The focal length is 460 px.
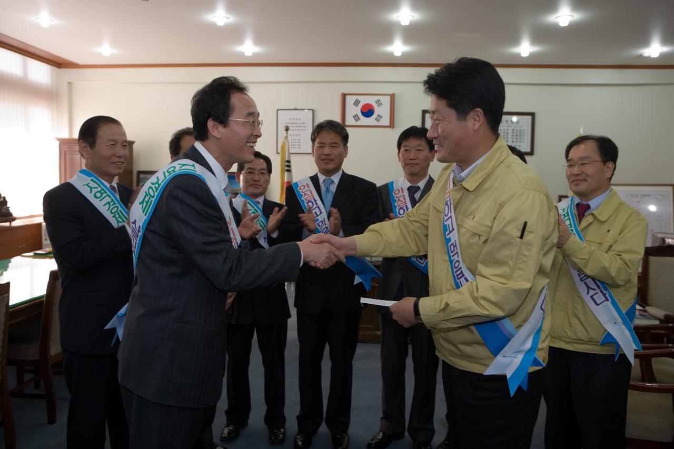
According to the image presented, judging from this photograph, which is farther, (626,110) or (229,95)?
(626,110)

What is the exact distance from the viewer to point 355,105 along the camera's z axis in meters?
6.22

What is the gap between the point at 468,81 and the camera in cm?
130

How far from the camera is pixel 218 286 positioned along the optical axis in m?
1.25

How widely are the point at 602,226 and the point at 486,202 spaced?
82 centimetres

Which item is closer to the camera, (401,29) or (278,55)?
(401,29)

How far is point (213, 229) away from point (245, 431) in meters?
1.76

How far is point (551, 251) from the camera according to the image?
1315 mm

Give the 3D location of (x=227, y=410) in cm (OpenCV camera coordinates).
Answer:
(-61, 103, 254)

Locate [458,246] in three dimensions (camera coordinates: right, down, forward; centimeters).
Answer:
(36, 7, 135)

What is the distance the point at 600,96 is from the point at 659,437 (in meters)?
5.31

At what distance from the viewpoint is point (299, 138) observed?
6.32 meters

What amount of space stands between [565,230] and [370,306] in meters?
2.71

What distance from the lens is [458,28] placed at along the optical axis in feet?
15.3

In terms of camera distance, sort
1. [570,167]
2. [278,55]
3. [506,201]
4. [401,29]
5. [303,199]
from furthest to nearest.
[278,55]
[401,29]
[303,199]
[570,167]
[506,201]

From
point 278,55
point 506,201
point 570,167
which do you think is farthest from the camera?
point 278,55

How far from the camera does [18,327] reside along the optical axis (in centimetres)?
301

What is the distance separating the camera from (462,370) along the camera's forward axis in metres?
1.36

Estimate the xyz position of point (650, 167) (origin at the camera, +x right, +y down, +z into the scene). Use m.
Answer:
(4.15, -0.75, 6.07)

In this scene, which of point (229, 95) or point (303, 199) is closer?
point (229, 95)

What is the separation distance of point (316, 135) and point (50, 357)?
82.4 inches

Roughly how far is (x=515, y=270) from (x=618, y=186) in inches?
220

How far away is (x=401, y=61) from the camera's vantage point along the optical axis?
6020 millimetres
